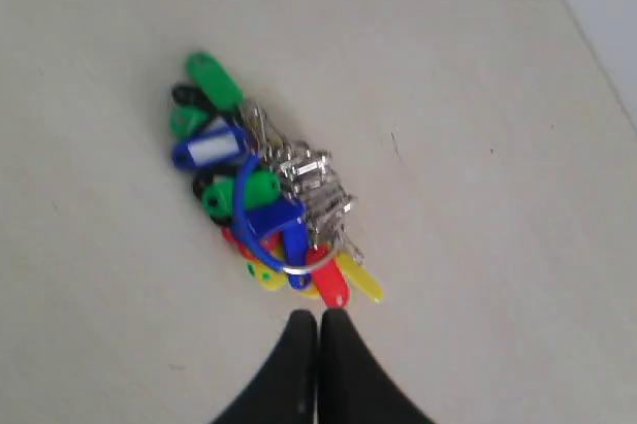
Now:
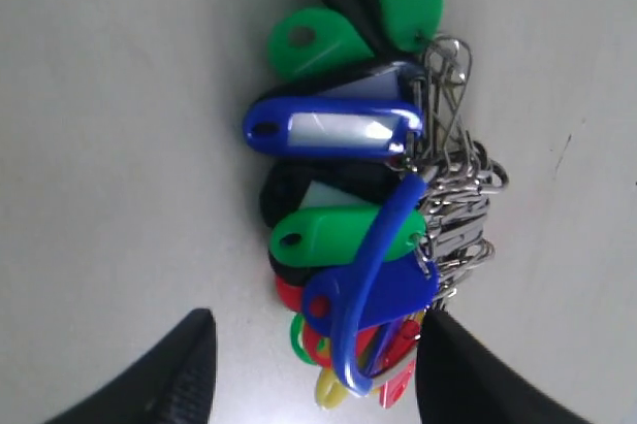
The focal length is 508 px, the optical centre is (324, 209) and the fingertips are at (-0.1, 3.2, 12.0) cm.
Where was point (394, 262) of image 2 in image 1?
[273, 202]
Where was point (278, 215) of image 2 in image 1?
[203, 194]
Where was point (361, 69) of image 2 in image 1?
[208, 121]
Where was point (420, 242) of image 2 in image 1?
[285, 190]
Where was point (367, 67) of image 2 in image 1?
[209, 120]
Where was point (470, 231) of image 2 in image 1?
[329, 188]
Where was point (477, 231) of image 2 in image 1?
[338, 189]
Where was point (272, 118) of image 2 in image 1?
[181, 152]
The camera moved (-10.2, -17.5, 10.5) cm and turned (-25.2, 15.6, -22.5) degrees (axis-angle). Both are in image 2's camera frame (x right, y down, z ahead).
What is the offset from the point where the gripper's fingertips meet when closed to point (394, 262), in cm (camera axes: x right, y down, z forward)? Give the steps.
Match in image 1: (273, 202)
Lens distortion: small
Corrected for the turn = (273, 202) rotated by (25.2, -15.6, 22.5) degrees = (169, -98)
Parallax in y = -98 - 262 = -360 px
Pixels from centre = -98 - 209 = -307 px
Depth = (focal length * move down - pixels from centre * move ahead) / parallax = (508 * (-17.5) - (-307) * 10.5) / (-360) = (-8890 - (-3223.5)) / (-360) = -5666.5 / (-360) = 15.7 cm
Right of the camera = (x - centre x) * depth / focal length = (394 - 324) * 15.7 / 508 = 2.2 cm
Down from the camera = (y - centre y) * depth / focal length = (262 - 209) * 15.7 / 508 = 1.6 cm
Offset = (right, down, depth) - fingertips = (2.2, 1.6, 15.7) - (-0.1, 3.2, 12.0) = (2.3, -1.6, 3.7) cm
Is that point where the fingertips would close? no
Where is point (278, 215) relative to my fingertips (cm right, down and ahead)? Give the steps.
Match in image 1: (203, 194)
Lens distortion: small
Corrected for the turn = (203, 194) rotated by (25.2, -15.6, 22.5) degrees = (83, -155)
Parallax in y = -155 - 215 = -370 px
Pixels from centre = -155 - 209 = -364 px
Depth = (focal length * move down - pixels from centre * move ahead) / parallax = (508 * (-17.5) - (-364) * 10.5) / (-370) = (-8890 - (-3822)) / (-370) = -5068 / (-370) = 13.7 cm
Right of the camera = (x - centre x) * depth / focal length = (278 - 324) * 13.7 / 508 = -1.2 cm
Down from the camera = (y - centre y) * depth / focal length = (215 - 209) * 13.7 / 508 = 0.2 cm
Offset = (right, down, depth) - fingertips = (-1.2, 0.2, 13.7) - (-0.1, 3.2, 12.0) = (-1.1, -3.0, 1.7) cm
Is that point where the fingertips would close? no
